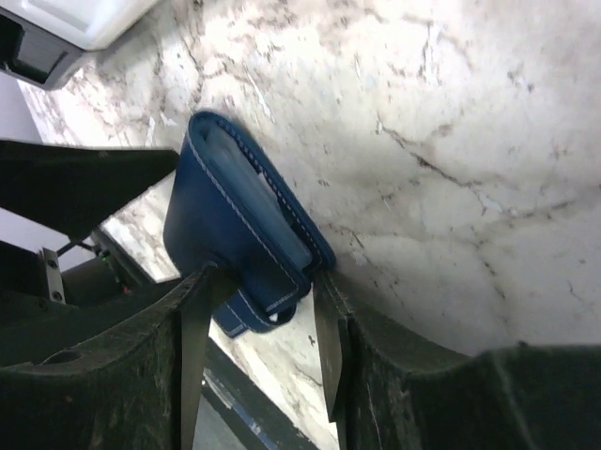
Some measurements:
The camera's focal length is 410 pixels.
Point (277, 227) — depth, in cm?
14.9 cm.

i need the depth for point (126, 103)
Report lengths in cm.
24.3 cm.

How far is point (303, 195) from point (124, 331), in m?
0.076 m.

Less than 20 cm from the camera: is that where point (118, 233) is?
No.

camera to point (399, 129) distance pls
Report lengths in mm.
101 mm.

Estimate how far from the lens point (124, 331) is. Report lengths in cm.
8.8 cm.

